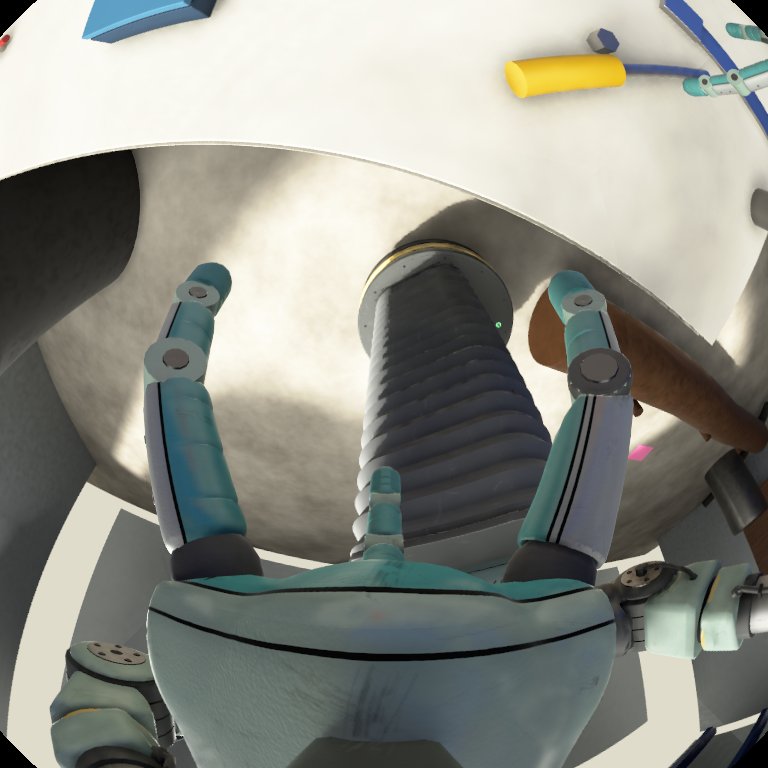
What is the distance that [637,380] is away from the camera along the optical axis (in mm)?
1012

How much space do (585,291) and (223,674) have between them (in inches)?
5.10

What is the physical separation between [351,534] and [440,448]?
260.9 centimetres

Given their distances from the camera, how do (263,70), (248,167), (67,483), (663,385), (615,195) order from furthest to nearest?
(67,483) → (663,385) → (248,167) → (615,195) → (263,70)

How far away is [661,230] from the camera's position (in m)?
0.28

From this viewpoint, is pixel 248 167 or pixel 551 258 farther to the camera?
pixel 551 258

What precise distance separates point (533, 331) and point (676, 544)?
18.392 feet

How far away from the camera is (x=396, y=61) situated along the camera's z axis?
0.653 ft

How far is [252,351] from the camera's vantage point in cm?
141.2

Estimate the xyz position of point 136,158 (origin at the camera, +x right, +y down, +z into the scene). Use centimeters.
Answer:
(-106.1, -96.7, 78.0)

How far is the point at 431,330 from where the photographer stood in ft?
2.07

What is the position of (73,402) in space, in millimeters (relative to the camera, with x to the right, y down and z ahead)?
(-2677, 160, 1734)

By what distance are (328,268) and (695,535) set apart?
6.29 m

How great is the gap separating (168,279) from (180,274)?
83 mm

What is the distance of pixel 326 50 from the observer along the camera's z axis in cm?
18.8

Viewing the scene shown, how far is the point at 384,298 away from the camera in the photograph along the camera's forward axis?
0.90 metres

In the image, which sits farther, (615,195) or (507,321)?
(507,321)

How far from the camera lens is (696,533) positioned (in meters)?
2.81

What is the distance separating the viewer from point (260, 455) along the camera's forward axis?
1.92 meters

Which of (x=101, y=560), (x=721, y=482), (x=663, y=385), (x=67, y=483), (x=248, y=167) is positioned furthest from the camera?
(x=101, y=560)

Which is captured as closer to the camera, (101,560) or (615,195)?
(615,195)

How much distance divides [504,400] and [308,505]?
2259mm

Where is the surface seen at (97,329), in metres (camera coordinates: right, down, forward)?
(-1.743, -0.331, 1.310)
